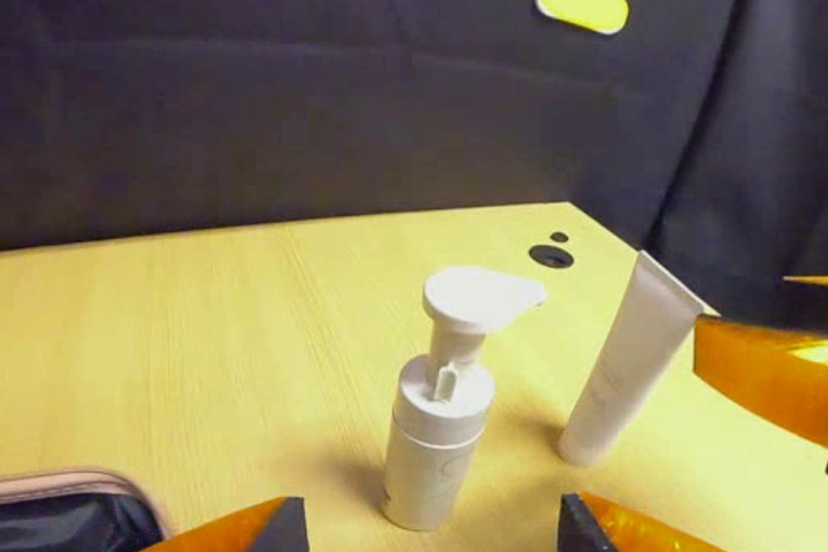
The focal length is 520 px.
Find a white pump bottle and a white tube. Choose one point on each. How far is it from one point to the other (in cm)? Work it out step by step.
White pump bottle: pixel (476, 297), depth ≈ 22.2 cm
White tube: pixel (656, 313), depth ≈ 28.1 cm
Offset in the image plane ≈ 10.7 cm
Depth offset = 28.1 − 22.2 = 5.9 cm
Straight-line distance = √(offset in the image plane² + depth offset²) = √(10.7² + 5.9²) = 12.2 cm
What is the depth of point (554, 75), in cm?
56.1
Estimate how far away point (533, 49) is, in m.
0.520
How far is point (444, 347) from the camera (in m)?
0.224
